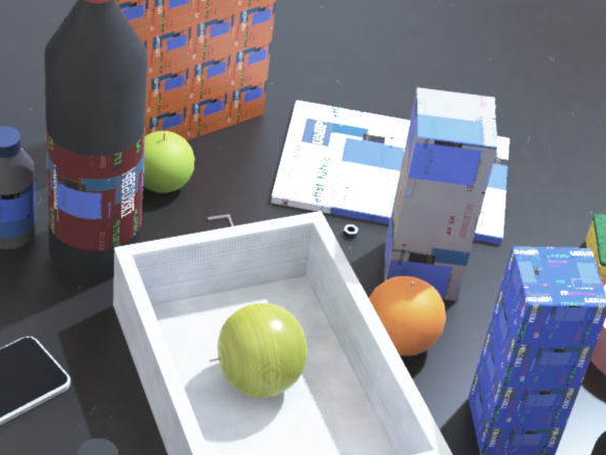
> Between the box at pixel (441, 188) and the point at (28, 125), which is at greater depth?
point at (28, 125)
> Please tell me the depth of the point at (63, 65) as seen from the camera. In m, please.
1.2
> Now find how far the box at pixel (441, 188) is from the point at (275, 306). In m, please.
0.2
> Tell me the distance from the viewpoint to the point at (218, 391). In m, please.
1.2
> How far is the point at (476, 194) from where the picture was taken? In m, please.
1.3
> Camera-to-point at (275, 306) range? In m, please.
1.2
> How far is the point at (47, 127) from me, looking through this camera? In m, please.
1.2
